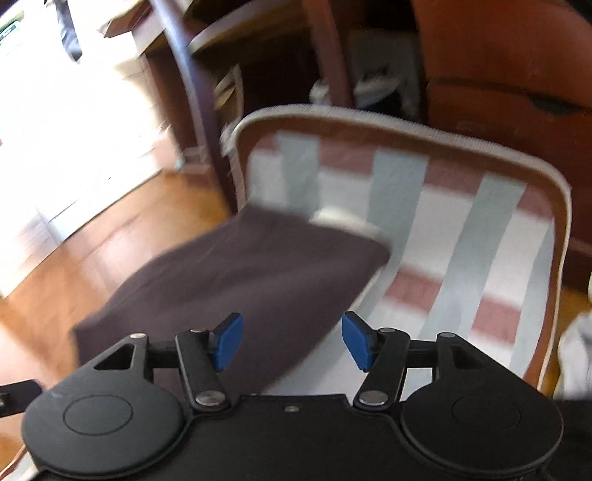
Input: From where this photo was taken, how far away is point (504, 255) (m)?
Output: 0.30 m
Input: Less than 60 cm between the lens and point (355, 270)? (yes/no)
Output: yes
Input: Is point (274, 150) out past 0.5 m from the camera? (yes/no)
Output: no
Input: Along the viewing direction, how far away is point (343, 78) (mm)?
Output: 292 mm
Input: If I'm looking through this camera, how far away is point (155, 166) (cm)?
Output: 135 cm
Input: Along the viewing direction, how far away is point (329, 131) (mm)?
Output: 304 mm
